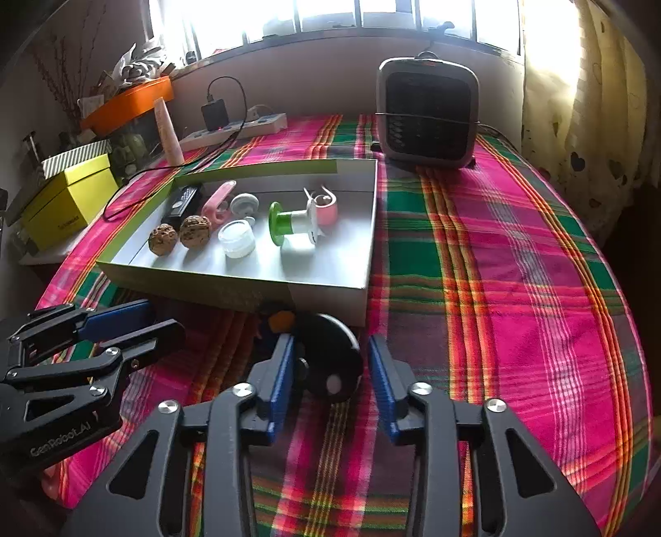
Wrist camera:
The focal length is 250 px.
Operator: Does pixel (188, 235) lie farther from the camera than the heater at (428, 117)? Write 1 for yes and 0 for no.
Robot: 0
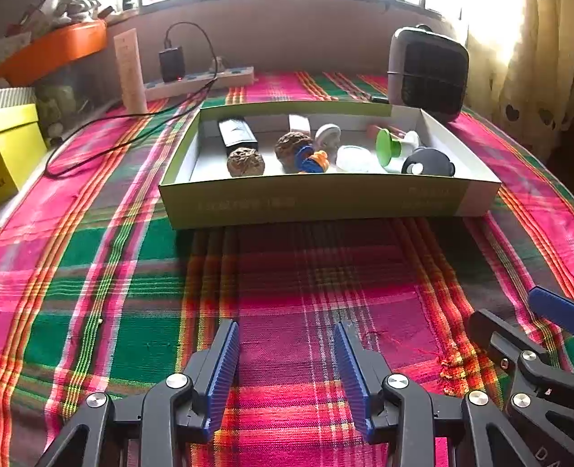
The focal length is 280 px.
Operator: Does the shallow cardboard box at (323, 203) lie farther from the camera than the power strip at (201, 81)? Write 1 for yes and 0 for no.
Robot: 0
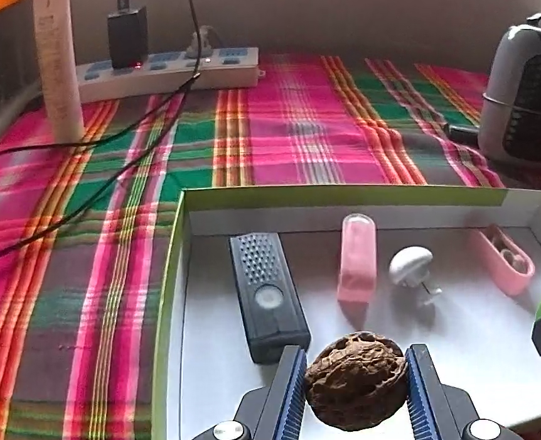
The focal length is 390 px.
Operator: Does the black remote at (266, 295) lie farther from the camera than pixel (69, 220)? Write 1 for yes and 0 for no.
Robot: 0
